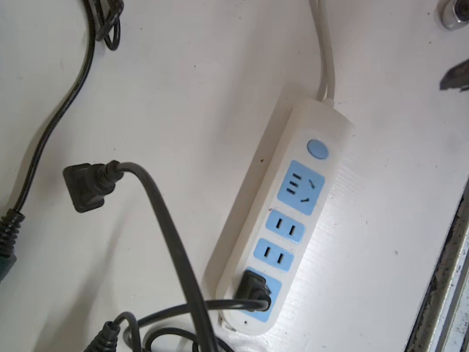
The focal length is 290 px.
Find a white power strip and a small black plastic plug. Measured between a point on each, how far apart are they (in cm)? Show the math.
White power strip: at (276, 233), depth ≈ 23.7 cm
Small black plastic plug: at (252, 289), depth ≈ 22.6 cm
Offset in the image plane ≈ 4.5 cm
Depth offset = 23.7 - 22.6 = 1.1 cm
Distance = √(offset in the image plane² + depth offset²) = √(4.5² + 1.1²) = 4.6 cm
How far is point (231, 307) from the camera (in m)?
0.229
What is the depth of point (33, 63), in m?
0.227
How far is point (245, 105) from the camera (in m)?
0.260
